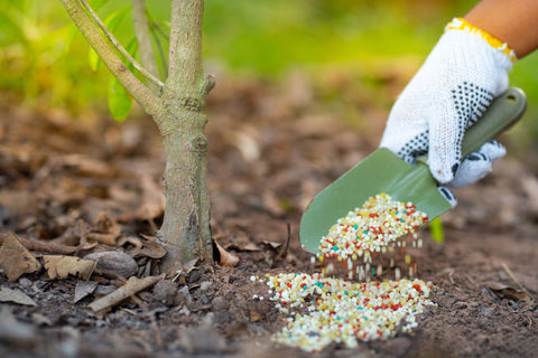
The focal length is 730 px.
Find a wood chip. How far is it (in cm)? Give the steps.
Position in the image: (122, 293)
Opposite edges: (91, 310), (163, 275)
Apparent size = √((163 − 91)² + (310 − 275)²) = 80 px
Actual size ≈ 7.2 cm
Distance = focal length × actual size / apparent size = 730 × 7.2 / 80 = 65.7 cm
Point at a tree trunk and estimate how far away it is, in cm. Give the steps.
Position in the image: (185, 190)
Opposite edges: (185, 262), (186, 107)
Apparent size = √((186 − 185)² + (262 − 107)²) = 155 px
Actual size ≈ 15.1 cm
Distance = focal length × actual size / apparent size = 730 × 15.1 / 155 = 71.1 cm
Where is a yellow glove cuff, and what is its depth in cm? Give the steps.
Position in the image: (482, 36)
Opposite edges: (452, 20), (517, 57)
Apparent size = √((517 − 452)² + (57 − 20)²) = 75 px
Actual size ≈ 8.2 cm
Distance = focal length × actual size / apparent size = 730 × 8.2 / 75 = 79.8 cm
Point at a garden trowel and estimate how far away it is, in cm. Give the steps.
Position in the image: (400, 176)
Opposite edges: (299, 232), (526, 104)
Apparent size = √((526 − 299)² + (232 − 104)²) = 261 px
Actual size ≈ 28.5 cm
Distance = focal length × actual size / apparent size = 730 × 28.5 / 261 = 79.7 cm
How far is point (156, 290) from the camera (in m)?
0.67
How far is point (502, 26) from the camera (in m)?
0.79
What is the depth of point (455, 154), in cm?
78.5
